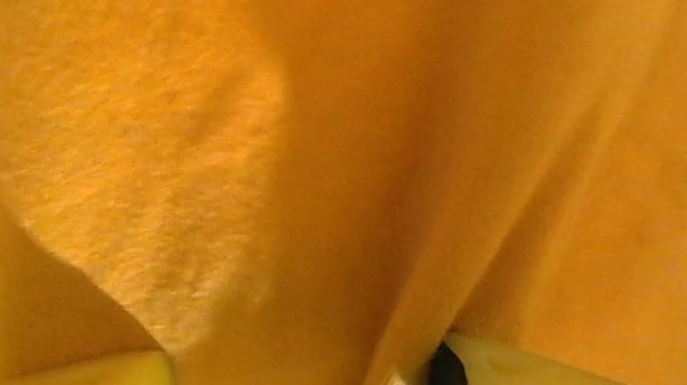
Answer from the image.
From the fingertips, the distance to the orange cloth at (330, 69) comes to 4.7 cm.
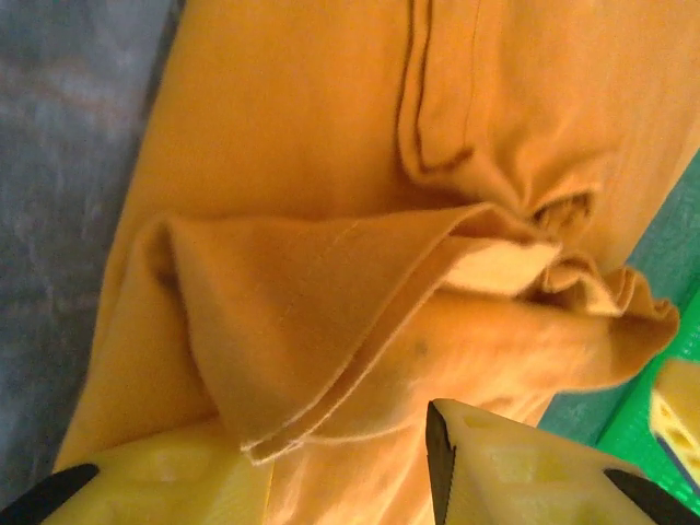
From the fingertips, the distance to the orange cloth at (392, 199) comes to 5.3 cm.
